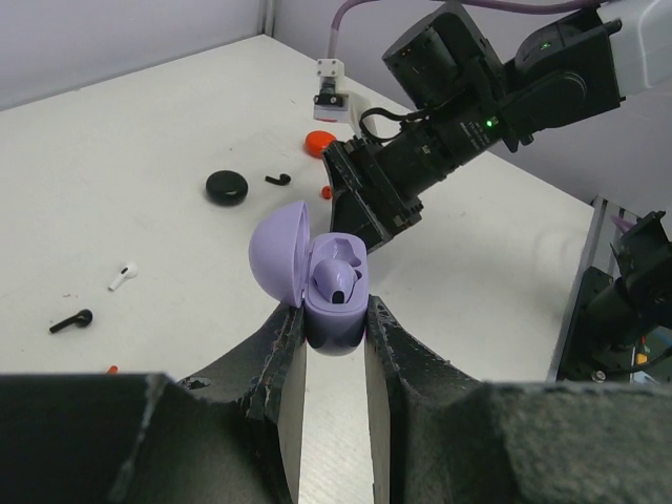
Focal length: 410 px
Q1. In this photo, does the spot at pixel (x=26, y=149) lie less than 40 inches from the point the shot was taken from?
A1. Yes

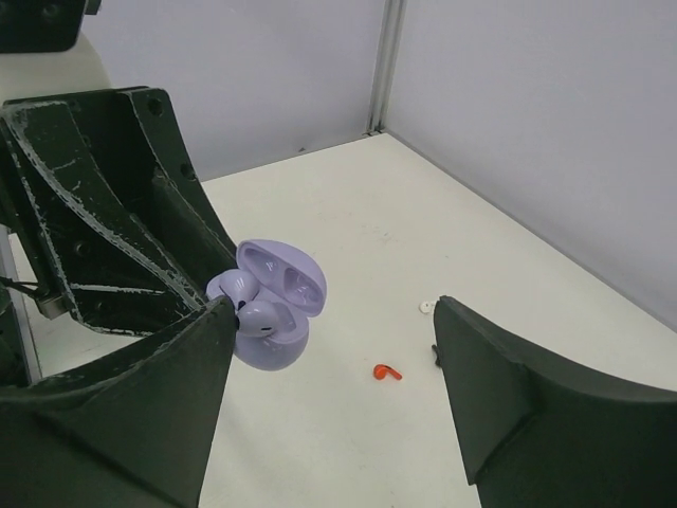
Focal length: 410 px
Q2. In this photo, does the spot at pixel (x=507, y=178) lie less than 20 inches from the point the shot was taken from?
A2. No

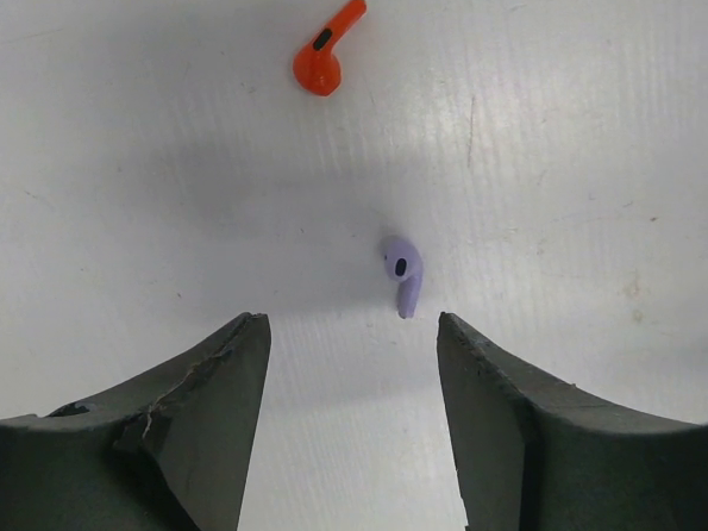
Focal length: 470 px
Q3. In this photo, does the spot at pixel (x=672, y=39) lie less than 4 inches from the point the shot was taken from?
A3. No

